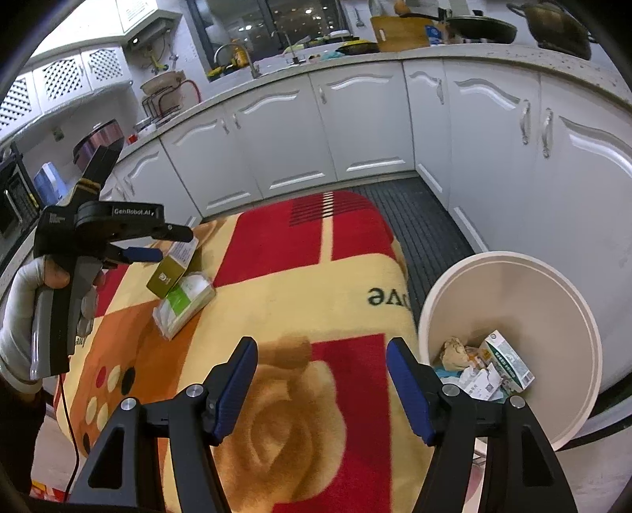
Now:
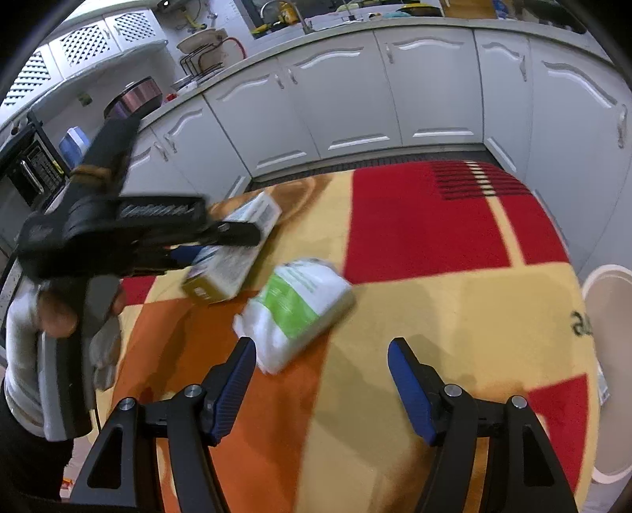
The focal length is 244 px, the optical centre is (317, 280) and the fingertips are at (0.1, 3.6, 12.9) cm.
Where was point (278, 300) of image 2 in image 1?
[174, 295]
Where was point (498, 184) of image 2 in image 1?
[338, 206]
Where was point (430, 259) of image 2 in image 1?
[266, 265]
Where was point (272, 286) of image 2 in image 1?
[172, 288]
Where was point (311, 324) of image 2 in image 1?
[187, 307]
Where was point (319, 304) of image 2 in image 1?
[192, 295]
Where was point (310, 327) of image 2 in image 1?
[187, 309]
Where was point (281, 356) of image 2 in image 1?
[171, 326]
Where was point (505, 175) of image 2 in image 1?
[351, 198]
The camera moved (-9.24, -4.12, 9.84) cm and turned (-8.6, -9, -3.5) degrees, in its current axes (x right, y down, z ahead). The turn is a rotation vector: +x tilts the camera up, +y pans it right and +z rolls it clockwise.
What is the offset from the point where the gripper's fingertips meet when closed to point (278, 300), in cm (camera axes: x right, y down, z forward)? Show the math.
In image 1: (174, 295)
Lens distortion: too large to triangulate
Depth ≈ 15.3 cm
Right of the camera = (x − centre x) × depth ÷ focal length = (278 − 317) × 15.3 ÷ 244 = -2.4 cm
Down from the camera = (y − centre y) × depth ÷ focal length = (300 − 280) × 15.3 ÷ 244 = 1.3 cm
From the fingertips = (right, down, depth) − fingertips = (-2.4, 1.3, 15.3) − (0.1, 3.6, 12.9) = (-2.5, -2.3, 2.4) cm
Between the fingers? no
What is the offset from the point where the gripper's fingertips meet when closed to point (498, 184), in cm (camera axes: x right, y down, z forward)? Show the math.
In image 1: (338, 206)
Lens distortion: too large to triangulate
Depth ≈ 17.2 cm
Right of the camera ≈ 17.2 cm
Down from the camera ≈ -9.2 cm
From the fingertips = (right, down, depth) − fingertips = (17.2, -9.2, 17.2) − (0.1, 3.6, 12.9) = (17.1, -12.8, 4.3) cm
Between the fingers? no
